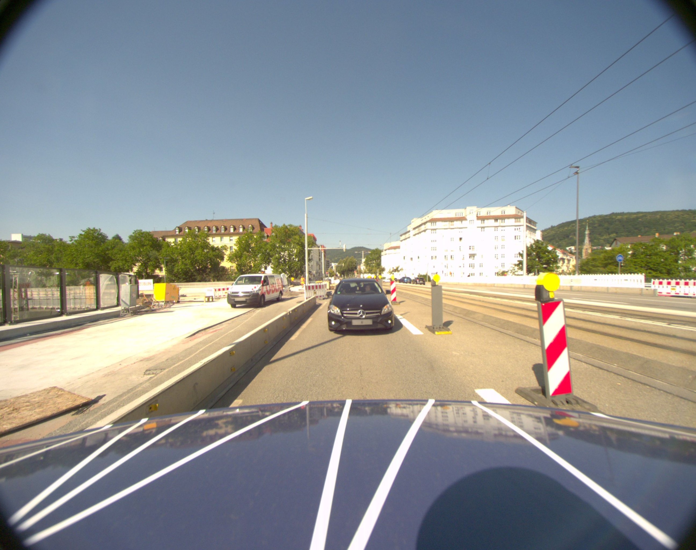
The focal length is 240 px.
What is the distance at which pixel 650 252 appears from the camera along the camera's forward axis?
50.3 metres

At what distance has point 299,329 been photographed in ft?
25.4

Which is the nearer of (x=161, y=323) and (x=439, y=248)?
(x=161, y=323)

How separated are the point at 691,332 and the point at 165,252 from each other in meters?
82.7

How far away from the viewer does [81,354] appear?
5924 mm

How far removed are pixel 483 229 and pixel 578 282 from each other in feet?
204

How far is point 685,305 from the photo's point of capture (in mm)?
11687

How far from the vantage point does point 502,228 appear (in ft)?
250

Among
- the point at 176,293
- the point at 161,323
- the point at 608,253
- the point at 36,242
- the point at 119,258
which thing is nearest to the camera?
the point at 161,323

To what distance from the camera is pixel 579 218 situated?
24.5m

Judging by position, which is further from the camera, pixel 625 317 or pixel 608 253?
pixel 608 253

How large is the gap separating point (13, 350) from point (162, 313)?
22.5 feet

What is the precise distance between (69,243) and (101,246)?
57.1 ft

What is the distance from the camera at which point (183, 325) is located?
9439mm

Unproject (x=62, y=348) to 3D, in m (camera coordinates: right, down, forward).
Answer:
(-7.45, 1.84, 6.35)

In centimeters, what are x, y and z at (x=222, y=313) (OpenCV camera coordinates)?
(-658, 184, 1264)

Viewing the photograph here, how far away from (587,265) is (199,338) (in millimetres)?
77079

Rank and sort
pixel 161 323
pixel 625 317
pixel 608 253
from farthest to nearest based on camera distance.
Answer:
1. pixel 608 253
2. pixel 161 323
3. pixel 625 317

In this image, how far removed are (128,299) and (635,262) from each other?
3154 inches

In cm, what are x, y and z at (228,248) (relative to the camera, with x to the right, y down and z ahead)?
(-3548, -847, 7163)

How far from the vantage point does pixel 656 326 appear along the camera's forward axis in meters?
6.32

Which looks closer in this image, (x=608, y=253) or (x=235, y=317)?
(x=235, y=317)

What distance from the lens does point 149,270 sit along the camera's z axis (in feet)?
245
